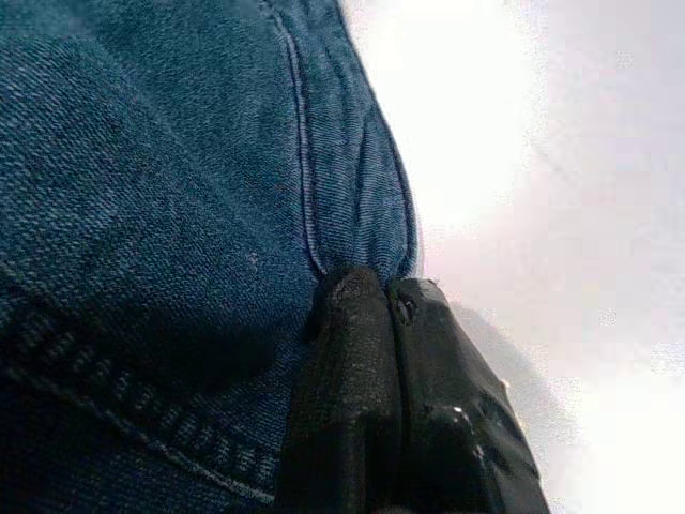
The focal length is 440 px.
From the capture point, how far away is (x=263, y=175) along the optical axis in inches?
4.03

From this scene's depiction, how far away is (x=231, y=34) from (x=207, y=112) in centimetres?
2.7

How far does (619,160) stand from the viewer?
0.117 metres

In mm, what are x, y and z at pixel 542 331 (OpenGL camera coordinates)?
(46, -17, -101)

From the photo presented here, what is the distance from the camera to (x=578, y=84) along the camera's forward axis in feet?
0.423

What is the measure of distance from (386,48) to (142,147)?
0.101 meters

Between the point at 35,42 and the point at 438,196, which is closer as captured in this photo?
the point at 35,42

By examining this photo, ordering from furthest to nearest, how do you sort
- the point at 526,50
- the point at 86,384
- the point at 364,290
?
the point at 526,50, the point at 364,290, the point at 86,384

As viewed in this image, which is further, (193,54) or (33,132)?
(193,54)

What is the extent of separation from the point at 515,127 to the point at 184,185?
0.095 m

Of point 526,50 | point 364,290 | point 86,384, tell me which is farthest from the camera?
point 526,50

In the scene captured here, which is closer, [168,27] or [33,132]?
[33,132]

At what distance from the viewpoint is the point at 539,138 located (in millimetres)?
123

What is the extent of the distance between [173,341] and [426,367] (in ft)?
0.130

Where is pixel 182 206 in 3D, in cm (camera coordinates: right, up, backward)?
(-2.8, 0.9, -7.4)

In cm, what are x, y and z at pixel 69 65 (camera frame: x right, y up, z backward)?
(-4.3, 3.0, -6.7)

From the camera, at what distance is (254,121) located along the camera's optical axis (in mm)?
106

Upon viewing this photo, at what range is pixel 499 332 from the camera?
10.2 centimetres

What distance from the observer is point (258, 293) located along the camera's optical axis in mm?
83

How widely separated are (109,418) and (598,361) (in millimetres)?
97

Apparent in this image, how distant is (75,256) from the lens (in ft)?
0.200

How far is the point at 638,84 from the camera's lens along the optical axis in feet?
0.414
